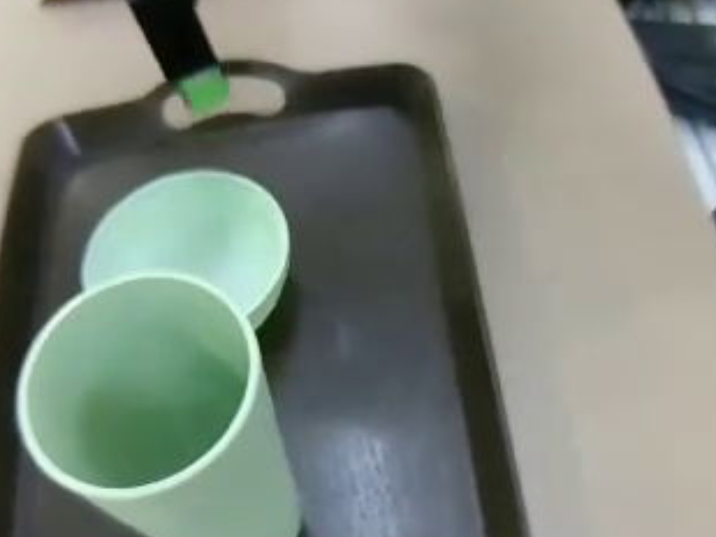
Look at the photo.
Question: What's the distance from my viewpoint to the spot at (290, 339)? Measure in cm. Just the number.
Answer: 46.8

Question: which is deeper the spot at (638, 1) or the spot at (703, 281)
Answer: spot at (638, 1)

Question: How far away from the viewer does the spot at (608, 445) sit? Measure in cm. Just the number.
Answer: 42.0

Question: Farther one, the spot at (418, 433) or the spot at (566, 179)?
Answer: spot at (566, 179)

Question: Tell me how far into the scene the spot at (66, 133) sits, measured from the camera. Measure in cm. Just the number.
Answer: 56.4

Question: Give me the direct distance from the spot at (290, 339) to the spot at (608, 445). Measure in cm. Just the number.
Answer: 18.3

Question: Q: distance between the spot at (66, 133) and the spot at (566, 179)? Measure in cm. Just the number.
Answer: 34.1

